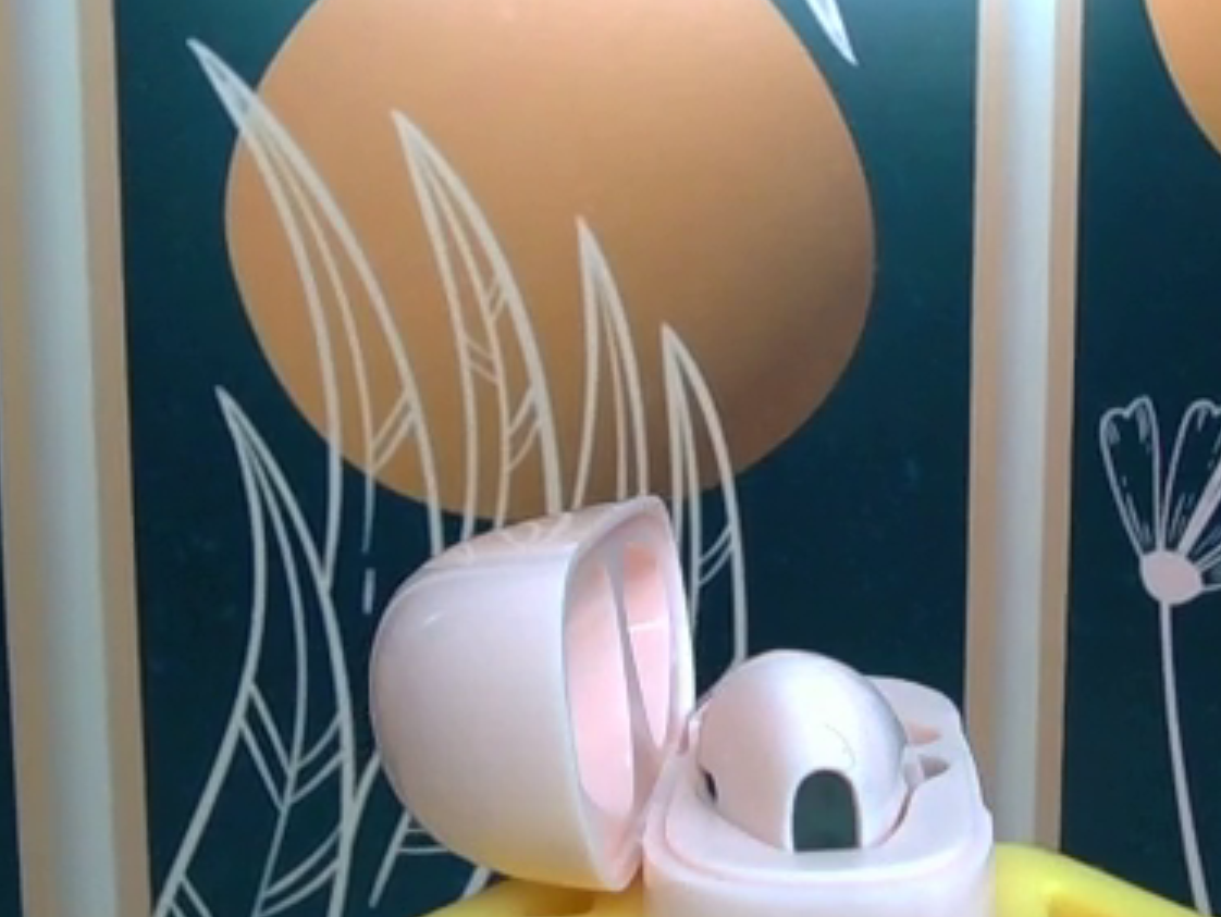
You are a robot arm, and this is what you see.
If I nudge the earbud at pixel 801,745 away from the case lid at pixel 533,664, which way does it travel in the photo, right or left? Right
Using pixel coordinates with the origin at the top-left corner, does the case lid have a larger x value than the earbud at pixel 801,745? No
